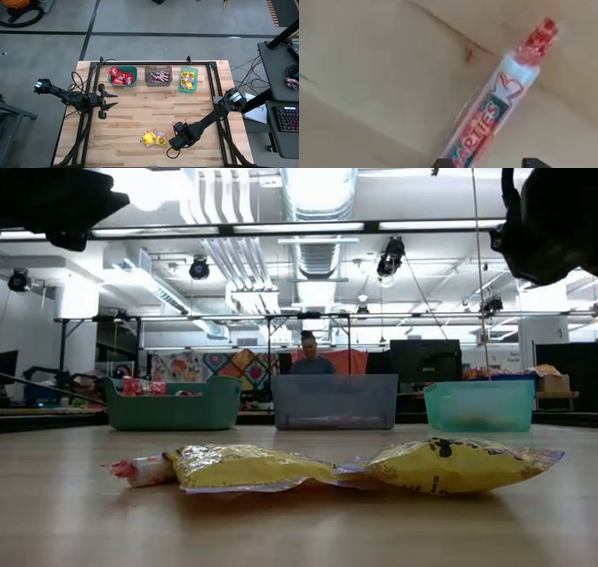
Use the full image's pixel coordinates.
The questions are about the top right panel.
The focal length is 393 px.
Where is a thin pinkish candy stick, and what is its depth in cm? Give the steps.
Location: (496, 105)
Edges: (483, 86), (514, 107)
Size in the image = sqrt((514 - 483)^2 + (107 - 86)^2) = 37 px
Actual size: about 1.3 cm
Depth = focal length * actual size / size in the image = 393 * 1.3 / 37 = 13.8 cm
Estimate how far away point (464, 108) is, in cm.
13.8
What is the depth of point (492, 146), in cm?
14.2
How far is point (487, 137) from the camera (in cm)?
13.5
